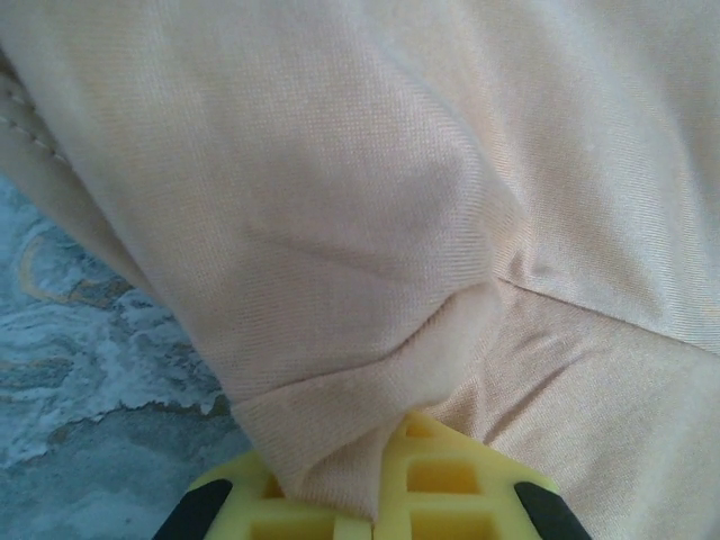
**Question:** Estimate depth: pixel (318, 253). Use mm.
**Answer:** approx. 73 millimetres

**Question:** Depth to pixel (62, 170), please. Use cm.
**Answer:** approx. 7.0 centimetres

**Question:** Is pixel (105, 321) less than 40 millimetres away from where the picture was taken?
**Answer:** no

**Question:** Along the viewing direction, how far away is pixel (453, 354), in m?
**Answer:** approx. 0.079 metres

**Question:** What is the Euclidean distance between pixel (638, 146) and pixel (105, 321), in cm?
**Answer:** approx. 11.9 centimetres

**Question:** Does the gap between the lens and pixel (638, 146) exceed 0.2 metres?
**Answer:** no

